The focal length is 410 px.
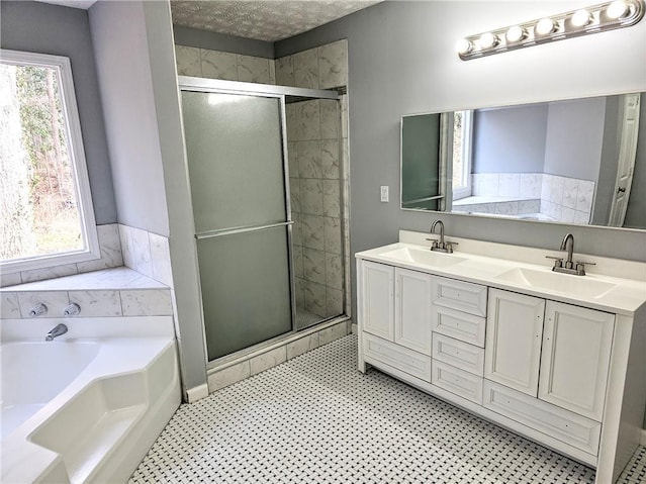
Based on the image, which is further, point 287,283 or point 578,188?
point 287,283

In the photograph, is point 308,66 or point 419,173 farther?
point 308,66

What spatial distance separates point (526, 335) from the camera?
187 cm

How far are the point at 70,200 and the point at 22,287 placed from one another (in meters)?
0.63

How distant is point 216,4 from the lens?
2.56m

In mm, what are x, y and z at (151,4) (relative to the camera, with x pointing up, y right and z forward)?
(1191, -862, 2050)

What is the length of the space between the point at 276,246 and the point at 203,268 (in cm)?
56

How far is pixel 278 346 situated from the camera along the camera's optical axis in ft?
9.57

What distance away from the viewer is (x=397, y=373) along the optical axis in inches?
99.5

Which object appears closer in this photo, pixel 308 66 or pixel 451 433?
pixel 451 433

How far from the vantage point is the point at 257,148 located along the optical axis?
2682mm

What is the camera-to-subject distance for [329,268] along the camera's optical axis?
3502mm

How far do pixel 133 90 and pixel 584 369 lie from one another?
2619 mm

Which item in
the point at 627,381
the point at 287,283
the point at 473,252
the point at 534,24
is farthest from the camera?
the point at 287,283

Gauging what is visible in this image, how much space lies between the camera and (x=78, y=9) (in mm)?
2609

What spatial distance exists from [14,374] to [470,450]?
2599 millimetres

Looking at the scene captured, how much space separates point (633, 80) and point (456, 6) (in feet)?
3.31

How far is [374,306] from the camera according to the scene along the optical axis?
2.57 meters

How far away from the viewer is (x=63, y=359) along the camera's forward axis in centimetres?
245

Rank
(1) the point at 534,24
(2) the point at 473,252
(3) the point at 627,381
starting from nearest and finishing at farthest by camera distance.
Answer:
(3) the point at 627,381, (1) the point at 534,24, (2) the point at 473,252

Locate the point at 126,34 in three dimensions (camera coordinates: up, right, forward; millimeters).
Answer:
(1129, -1069, 2228)

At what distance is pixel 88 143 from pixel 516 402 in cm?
301

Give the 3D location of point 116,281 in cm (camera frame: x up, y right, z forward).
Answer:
(-25, -131, 260)
